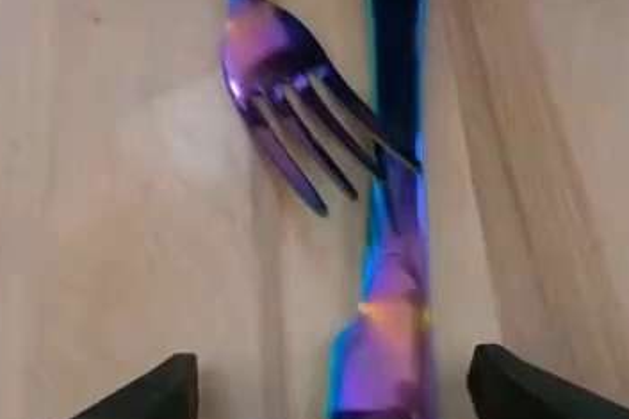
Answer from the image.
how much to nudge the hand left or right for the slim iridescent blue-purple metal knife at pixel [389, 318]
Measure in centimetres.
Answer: right: 0.8 centimeters
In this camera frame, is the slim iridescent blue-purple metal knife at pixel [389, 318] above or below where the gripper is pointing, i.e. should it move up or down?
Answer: up
